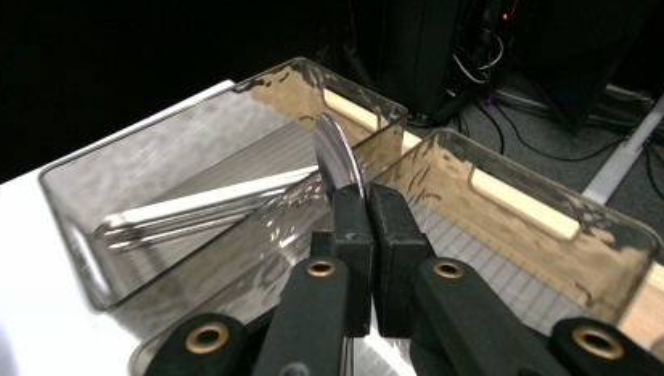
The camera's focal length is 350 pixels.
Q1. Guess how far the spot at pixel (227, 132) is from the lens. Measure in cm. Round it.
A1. 36 centimeters

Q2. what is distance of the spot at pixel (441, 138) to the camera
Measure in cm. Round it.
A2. 28 centimeters

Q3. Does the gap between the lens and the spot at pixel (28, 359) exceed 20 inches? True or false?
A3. false

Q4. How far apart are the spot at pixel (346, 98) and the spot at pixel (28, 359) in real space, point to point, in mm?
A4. 326 millimeters

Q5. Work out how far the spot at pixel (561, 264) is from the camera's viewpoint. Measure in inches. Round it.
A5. 10 inches

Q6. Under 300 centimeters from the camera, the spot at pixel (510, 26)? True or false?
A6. true

